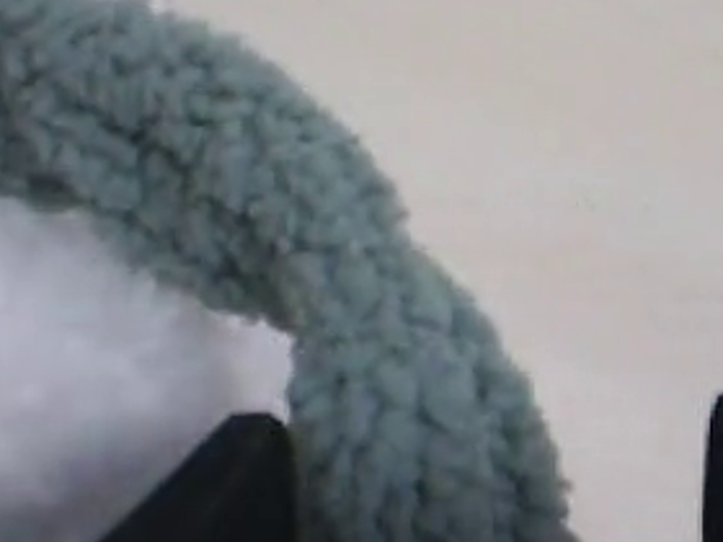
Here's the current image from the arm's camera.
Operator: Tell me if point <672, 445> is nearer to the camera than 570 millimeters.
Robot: yep
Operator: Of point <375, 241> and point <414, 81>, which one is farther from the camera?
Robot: point <414, 81>
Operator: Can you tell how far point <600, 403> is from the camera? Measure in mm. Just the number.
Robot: 338
